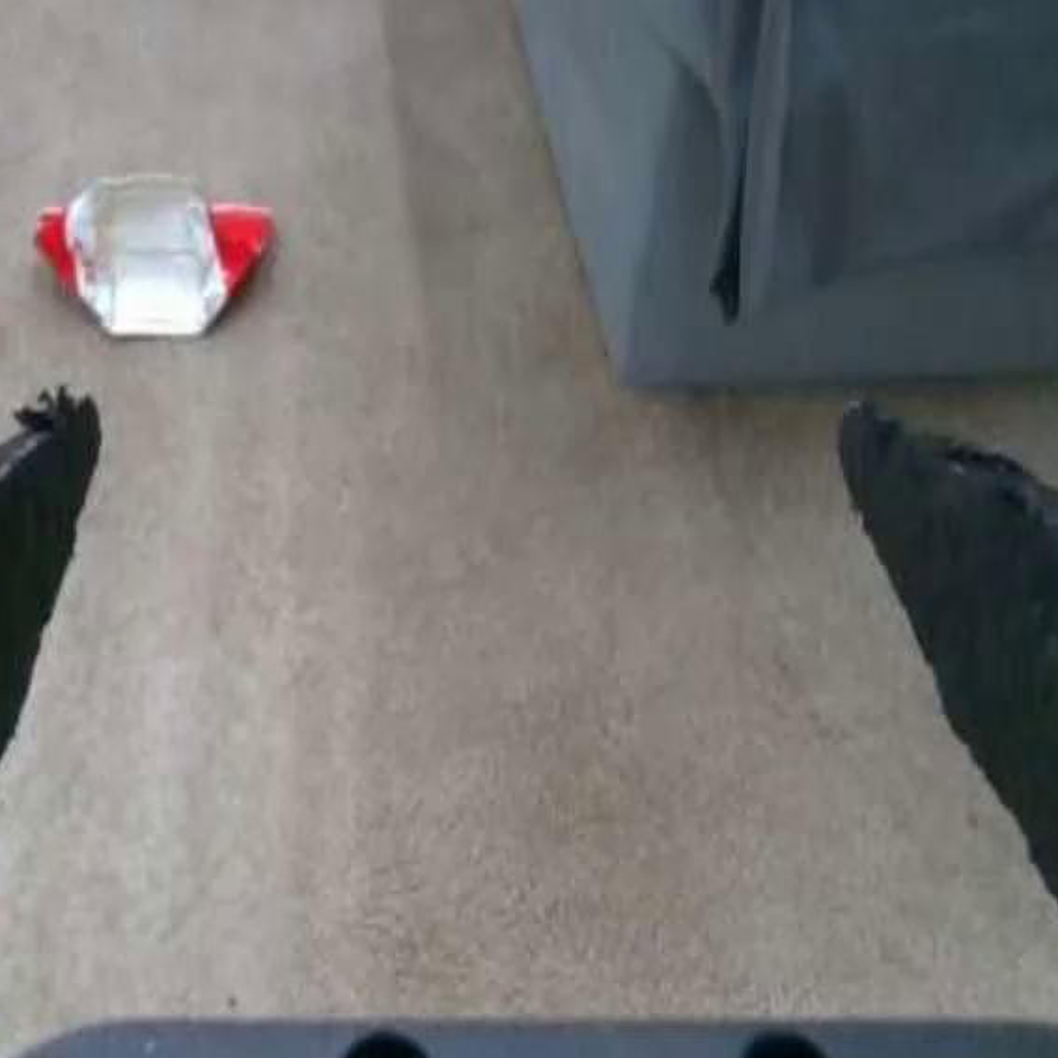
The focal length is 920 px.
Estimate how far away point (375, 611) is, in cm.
48.2
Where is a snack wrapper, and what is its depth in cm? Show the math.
Position in the image: (155, 256)
Edges: (45, 255), (262, 255)
Apparent size = 262 - 45 = 217 px
Actual size ≈ 14.2 cm
Distance from the camera = focal length × actual size / apparent size = 920 × 14.2 / 217 = 60.2 cm
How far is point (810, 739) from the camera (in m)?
0.44
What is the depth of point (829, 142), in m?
0.38
